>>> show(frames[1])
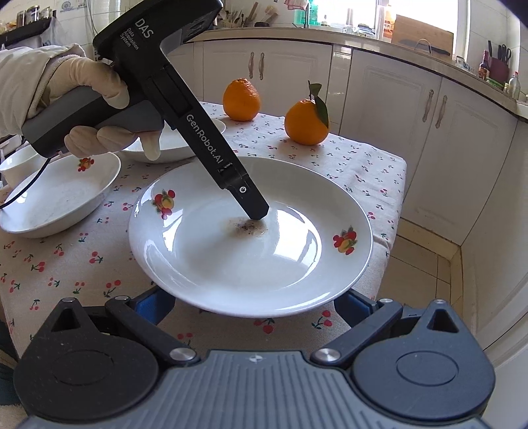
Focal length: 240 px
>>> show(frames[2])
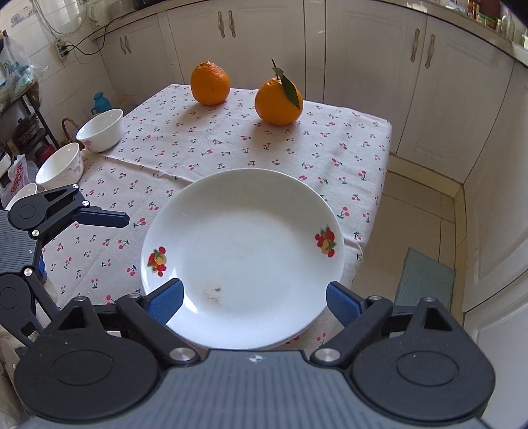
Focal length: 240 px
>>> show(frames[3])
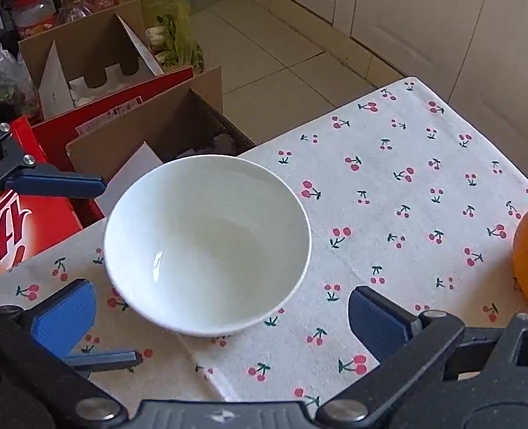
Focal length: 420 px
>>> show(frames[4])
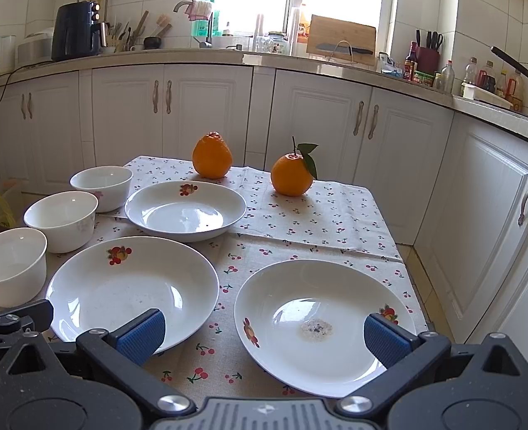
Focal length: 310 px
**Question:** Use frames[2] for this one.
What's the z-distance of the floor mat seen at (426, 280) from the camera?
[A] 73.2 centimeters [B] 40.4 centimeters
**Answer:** A

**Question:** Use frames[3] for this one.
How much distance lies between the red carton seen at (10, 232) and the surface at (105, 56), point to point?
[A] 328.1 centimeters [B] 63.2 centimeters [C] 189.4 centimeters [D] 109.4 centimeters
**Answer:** B

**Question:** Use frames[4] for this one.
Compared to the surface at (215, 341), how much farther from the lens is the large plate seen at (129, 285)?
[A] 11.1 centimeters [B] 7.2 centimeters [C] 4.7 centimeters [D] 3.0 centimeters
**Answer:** C

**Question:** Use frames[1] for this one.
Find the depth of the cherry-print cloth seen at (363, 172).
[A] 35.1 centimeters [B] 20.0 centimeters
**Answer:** A

